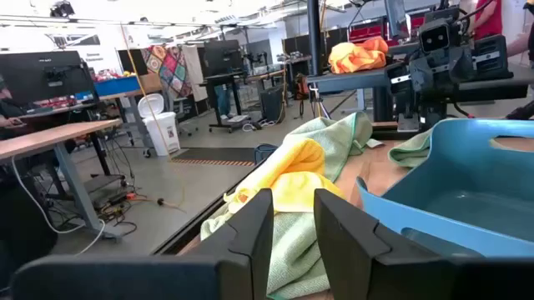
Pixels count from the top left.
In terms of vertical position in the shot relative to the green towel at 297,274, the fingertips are further up.
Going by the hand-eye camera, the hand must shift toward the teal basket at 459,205 down.
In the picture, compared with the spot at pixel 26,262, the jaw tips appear higher.
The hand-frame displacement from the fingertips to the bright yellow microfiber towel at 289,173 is 1.7 cm right, 9.7 cm down and 24.0 cm forward.
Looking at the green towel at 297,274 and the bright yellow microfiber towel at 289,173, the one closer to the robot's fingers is the green towel.
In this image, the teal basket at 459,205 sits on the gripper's right.
